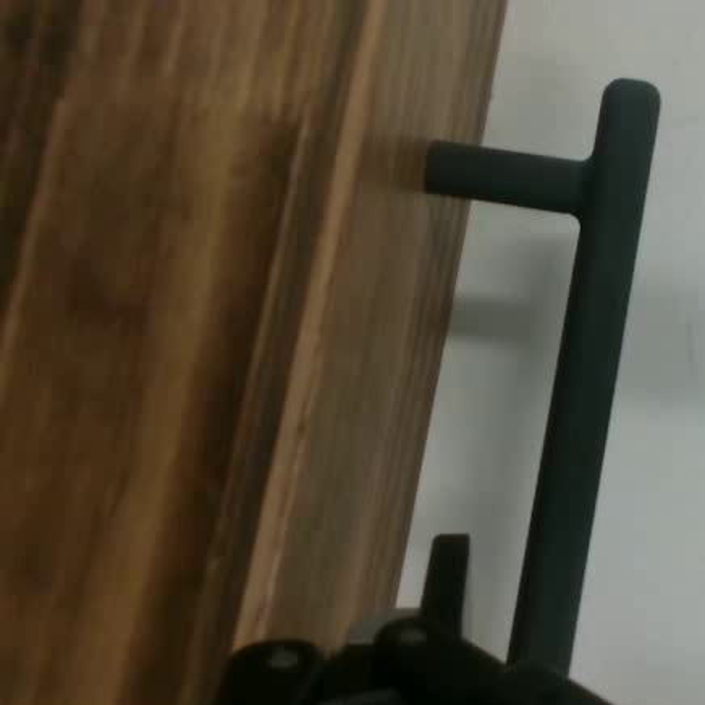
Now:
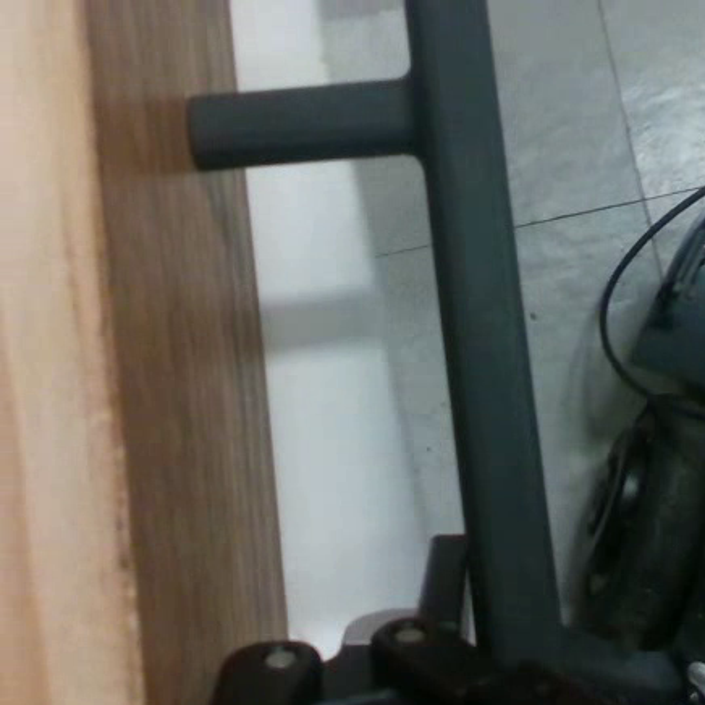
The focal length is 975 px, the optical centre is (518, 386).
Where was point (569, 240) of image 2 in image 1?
out of view
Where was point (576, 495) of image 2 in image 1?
out of view
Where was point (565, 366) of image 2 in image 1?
out of view
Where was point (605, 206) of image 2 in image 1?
out of view
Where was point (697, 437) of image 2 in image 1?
out of view
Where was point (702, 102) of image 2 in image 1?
out of view
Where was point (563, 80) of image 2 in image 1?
out of view
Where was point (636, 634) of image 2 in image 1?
out of view
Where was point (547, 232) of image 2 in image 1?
out of view
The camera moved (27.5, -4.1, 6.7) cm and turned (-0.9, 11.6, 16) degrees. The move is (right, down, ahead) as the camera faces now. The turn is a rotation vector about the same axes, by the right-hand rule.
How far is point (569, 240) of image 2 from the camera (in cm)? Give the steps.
Match in image 1: out of view, so can't triangulate
Depth by eye ≈ 81.5 cm
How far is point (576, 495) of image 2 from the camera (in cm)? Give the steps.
Match in image 1: out of view, so can't triangulate
Depth by eye ≈ 80.0 cm
